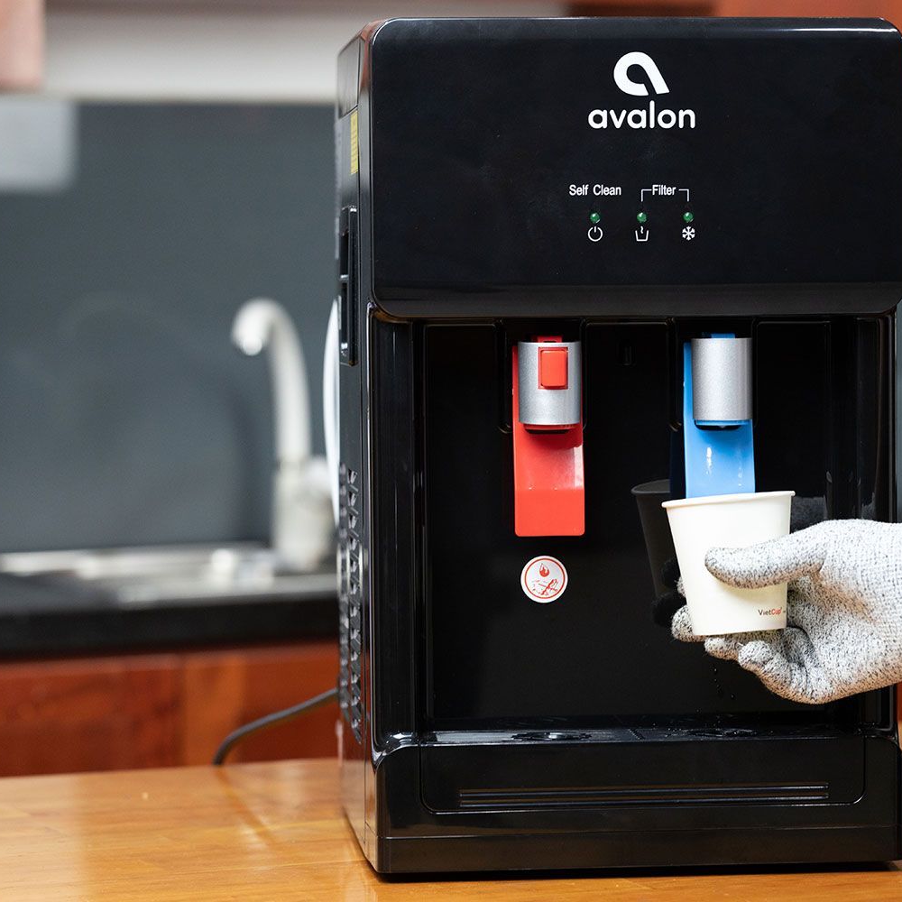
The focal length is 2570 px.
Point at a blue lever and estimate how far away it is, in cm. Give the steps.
Position in the image: (715, 446)
Edge pixels: (685, 343), (731, 493)
Apparent span = √((731 − 685)² + (493 − 343)²) = 157 px
True span ≈ 9.2 cm
Distance = focal length × true span / apparent span = 2570 × 9.2 / 157 = 150.6 cm
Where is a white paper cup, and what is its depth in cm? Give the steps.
Position in the image: (728, 533)
Edge pixels: (723, 495), (733, 631)
Apparent span = √((733 − 723)² + (631 − 495)²) = 136 px
True span ≈ 7.6 cm
Distance = focal length × true span / apparent span = 2570 × 7.6 / 136 = 143.6 cm
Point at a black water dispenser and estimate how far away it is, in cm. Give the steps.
Position in the image: (587, 384)
Edge pixels: (566, 864), (634, 19)
Apparent span = √((634 − 566)² + (864 − 19)²) = 848 px
True span ≈ 49.0 cm
Distance = focal length × true span / apparent span = 2570 × 49.0 / 848 = 148.5 cm
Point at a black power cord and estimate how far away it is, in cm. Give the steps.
Position in the image: (271, 722)
Edge pixels: (211, 759), (336, 690)
Apparent span = √((336 − 211)² + (759 − 690)²) = 143 px
True span ≈ 9.6 cm
Distance = focal length × true span / apparent span = 2570 × 9.6 / 143 = 172.5 cm
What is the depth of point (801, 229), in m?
1.477
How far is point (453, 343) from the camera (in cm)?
151.2
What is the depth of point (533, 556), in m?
1.525
